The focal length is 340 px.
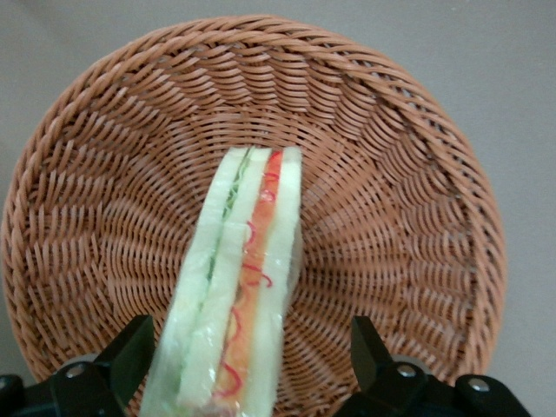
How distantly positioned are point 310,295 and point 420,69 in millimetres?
167

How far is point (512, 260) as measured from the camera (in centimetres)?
23.1

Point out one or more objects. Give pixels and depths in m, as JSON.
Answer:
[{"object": "reddish-brown wicker basket", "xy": [390, 174], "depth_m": 0.214}, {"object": "sandwich", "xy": [248, 260], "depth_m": 0.155}]

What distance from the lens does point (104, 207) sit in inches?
9.50

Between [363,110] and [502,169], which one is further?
[502,169]

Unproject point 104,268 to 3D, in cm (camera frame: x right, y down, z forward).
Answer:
(-13.0, 4.1, 24.8)

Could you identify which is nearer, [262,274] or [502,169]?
[262,274]

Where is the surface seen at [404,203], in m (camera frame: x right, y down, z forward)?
(0.080, -0.006, 0.216)

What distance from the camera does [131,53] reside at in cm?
18.1

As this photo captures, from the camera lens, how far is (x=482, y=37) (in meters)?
0.215

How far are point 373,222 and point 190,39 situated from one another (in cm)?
15.2

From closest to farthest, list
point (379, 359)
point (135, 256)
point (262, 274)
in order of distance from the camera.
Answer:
point (379, 359) → point (262, 274) → point (135, 256)

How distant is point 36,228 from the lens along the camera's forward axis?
21.2 centimetres

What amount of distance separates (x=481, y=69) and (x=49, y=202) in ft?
0.951

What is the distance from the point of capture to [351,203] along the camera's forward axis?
8.60 inches

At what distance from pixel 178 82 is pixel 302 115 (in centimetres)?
7.9

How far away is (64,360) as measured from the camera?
223mm

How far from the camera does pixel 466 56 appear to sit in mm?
217
